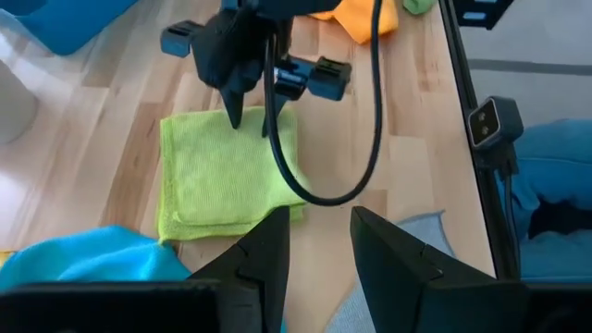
(1) Estimate the distance from the camera to the point at 246,264.
Solution: 0.063 m.
(2) Please compute the straight-line distance between the point at 59,265 and the point at 412,20.
Solution: 0.523 m.
(3) Is the point at 177,138 further back in the scene than the point at 59,265? Yes or no?
Solution: Yes.
(4) The point at 452,148 and the point at 534,78: which one is nearer to the camera?
Solution: The point at 452,148.
